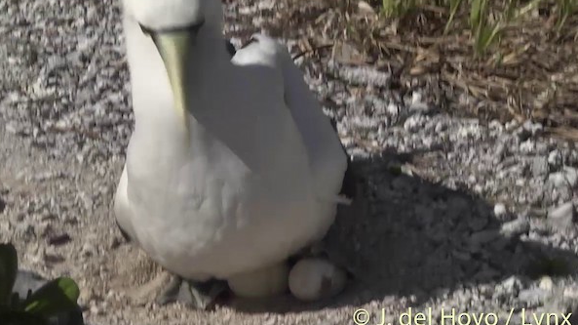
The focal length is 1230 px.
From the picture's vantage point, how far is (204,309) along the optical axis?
3.42m

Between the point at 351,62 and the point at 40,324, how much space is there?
2496 millimetres

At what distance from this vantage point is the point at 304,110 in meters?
3.42

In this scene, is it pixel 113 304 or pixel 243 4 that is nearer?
pixel 113 304

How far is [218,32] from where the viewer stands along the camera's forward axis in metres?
2.93

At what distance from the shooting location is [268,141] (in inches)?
122

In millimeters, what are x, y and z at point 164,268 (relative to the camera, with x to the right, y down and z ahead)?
(-355, 302, 3513)

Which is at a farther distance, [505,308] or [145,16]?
[505,308]

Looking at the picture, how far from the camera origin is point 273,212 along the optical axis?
124 inches

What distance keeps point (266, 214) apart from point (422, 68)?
1.51 m

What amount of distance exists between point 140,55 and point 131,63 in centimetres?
8

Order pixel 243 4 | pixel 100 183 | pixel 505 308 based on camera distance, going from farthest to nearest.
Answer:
pixel 243 4, pixel 100 183, pixel 505 308

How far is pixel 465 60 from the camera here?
450 cm

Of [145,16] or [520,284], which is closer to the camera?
[145,16]

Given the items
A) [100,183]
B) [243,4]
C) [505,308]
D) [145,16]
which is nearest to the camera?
[145,16]

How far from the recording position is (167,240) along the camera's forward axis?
10.5 feet

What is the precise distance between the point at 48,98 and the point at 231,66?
1.62 meters

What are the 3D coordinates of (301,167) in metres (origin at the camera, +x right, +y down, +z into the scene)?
(0.03, 0.01, 3.20)

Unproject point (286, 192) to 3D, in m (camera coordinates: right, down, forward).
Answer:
(-0.01, 0.08, 3.16)

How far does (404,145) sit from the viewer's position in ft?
13.7

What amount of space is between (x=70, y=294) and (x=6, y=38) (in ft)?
8.41

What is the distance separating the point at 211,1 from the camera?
2.85 metres

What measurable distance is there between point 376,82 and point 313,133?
3.62ft
